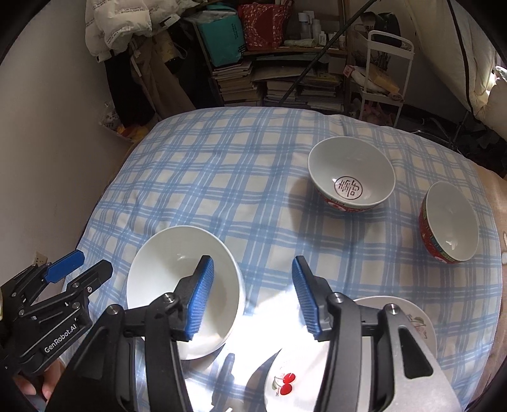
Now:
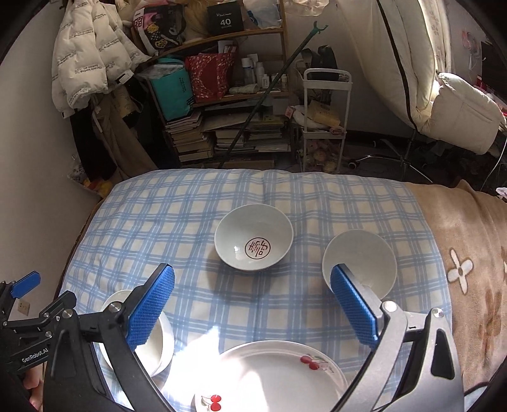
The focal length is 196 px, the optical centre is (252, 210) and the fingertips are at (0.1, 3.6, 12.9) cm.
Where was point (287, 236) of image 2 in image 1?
[386, 177]
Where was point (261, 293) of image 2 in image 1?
[355, 240]
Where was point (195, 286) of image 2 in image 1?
[274, 226]
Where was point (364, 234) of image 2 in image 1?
[455, 192]
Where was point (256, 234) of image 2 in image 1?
[345, 172]
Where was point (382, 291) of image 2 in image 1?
[464, 254]
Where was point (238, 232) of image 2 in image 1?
[327, 166]
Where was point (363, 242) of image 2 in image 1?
[453, 201]
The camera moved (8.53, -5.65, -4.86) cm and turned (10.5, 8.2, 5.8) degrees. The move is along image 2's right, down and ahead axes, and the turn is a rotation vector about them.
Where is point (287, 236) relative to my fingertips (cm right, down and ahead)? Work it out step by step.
In image 1: (386, 177)
Lens distortion: too large to triangulate
Estimated depth ≈ 28.6 cm
Right of the camera = (x − centre x) × depth / focal length = (287 − 252) × 28.6 / 196 = 5.1 cm
Down from the camera = (y − centre y) × depth / focal length = (236 − 210) × 28.6 / 196 = 3.8 cm
Offset = (right, down, depth) − fingertips = (5.1, 3.8, 28.6) − (0.1, 3.6, 12.9) = (5.0, 0.2, 15.7) cm
Is that point where the fingertips would close? no
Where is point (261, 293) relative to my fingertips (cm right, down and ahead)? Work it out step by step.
In image 1: (355, 240)
Lens distortion: too large to triangulate
Estimated depth ≈ 26.6 cm
Right of the camera ≈ 1.3 cm
Down from the camera ≈ 12.1 cm
Offset = (right, down, depth) − fingertips = (1.3, 12.1, 26.6) − (0.1, 3.6, 12.9) = (1.2, 8.5, 13.7) cm
Is that point where the fingertips would close? no
